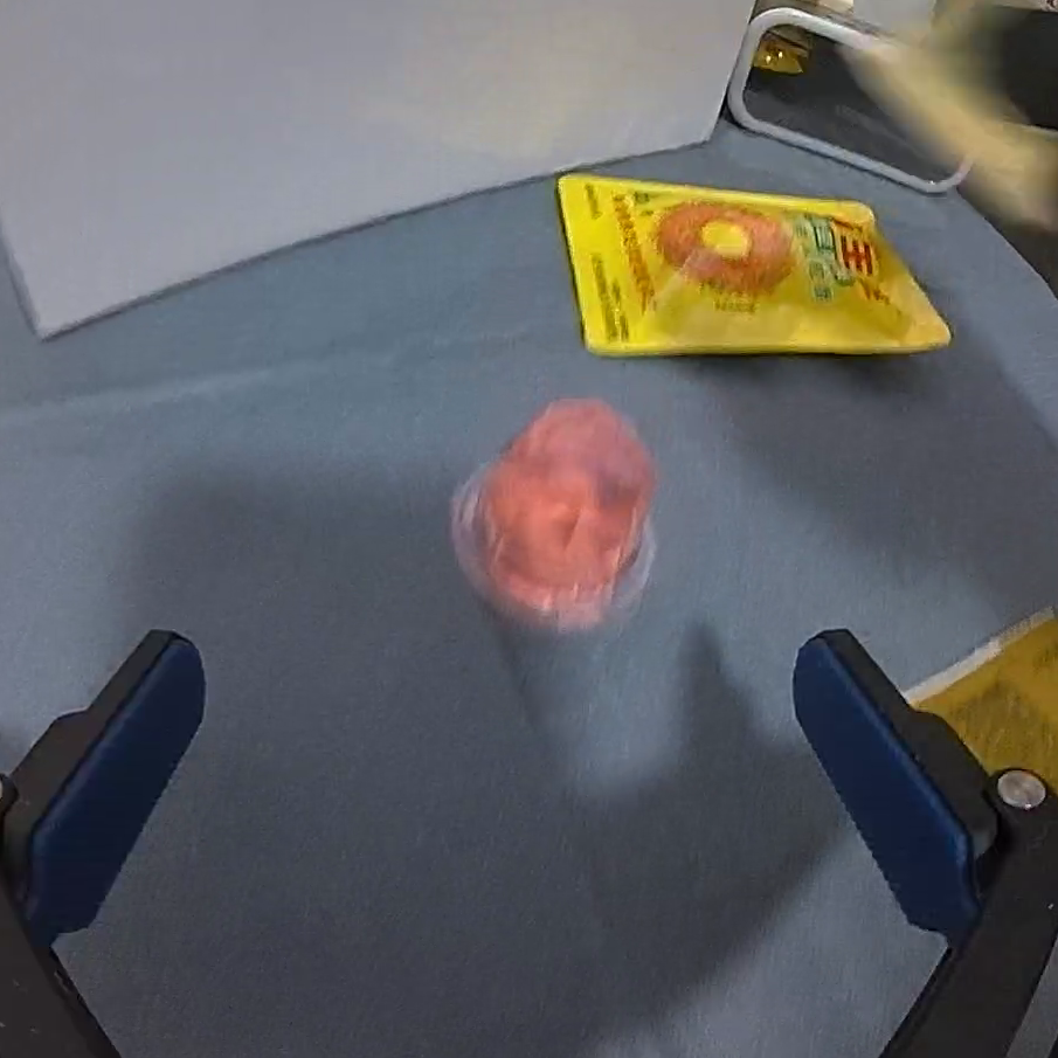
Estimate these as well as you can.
Tell me which of the white box at (353, 75) and the red jelly cup at (558, 525) sits nearer to the lens.
Between the red jelly cup at (558, 525) and the white box at (353, 75), the nearer to the camera turns out to be the red jelly cup.

How wide must the gripper open to fit around the red jelly cup at (558, 525)? I need it in centimetres.
In reality, the red jelly cup at (558, 525) is 3.9 centimeters wide.

How far away does the yellow packet at (751, 268) sit from the point where this was shot? I need it in centimetres.
Measured from the camera, the yellow packet at (751, 268) is 21.8 centimeters away.

